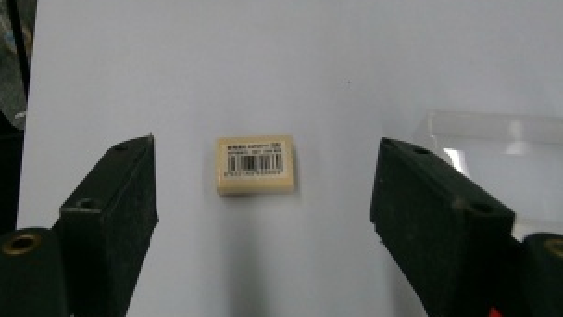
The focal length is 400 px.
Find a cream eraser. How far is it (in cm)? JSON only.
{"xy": [254, 158], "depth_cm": 16.9}
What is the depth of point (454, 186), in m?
0.07
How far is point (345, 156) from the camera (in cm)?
17.9
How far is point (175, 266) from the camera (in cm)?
16.7
